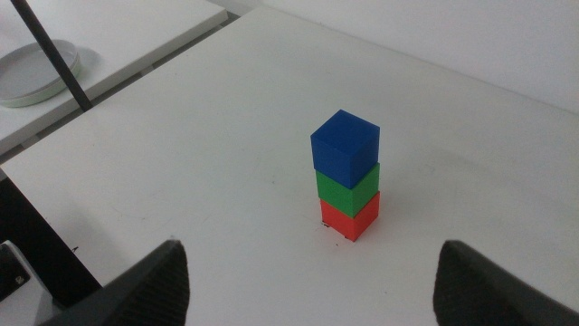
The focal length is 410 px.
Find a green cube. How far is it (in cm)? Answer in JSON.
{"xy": [348, 199], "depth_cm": 43.0}
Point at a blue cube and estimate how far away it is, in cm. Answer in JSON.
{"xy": [346, 137], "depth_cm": 39.7}
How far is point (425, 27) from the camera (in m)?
0.658
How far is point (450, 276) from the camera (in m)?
0.108
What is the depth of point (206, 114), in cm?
68.1
